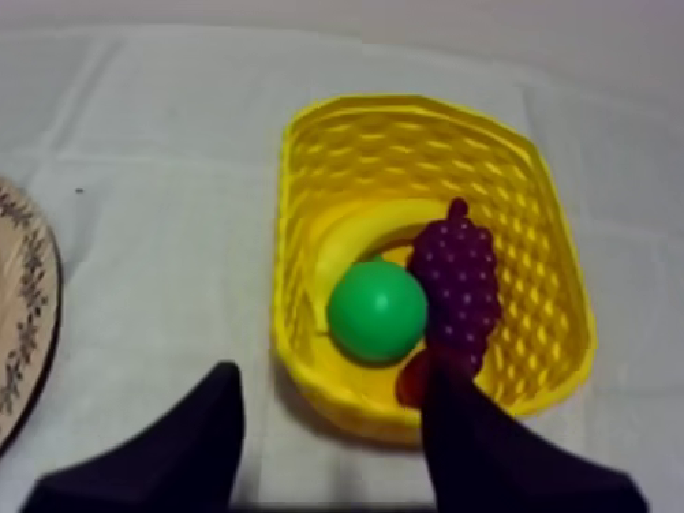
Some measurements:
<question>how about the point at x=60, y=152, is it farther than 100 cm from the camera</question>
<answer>Nope</answer>
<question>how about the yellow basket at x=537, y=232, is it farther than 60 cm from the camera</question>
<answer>Nope</answer>
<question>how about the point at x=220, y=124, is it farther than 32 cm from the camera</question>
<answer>Yep</answer>
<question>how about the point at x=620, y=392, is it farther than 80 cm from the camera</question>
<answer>Nope</answer>
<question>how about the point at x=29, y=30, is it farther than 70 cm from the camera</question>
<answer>Nope</answer>
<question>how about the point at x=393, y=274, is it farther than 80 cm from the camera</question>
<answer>Nope</answer>
